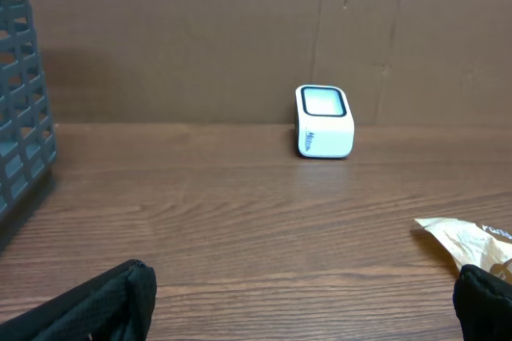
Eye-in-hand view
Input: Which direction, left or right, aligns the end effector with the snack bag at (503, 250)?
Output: right
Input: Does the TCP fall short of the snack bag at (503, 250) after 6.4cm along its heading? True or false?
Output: True
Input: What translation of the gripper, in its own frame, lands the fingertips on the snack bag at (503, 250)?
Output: Right 19.1cm; down 12.6cm; forward 15.8cm
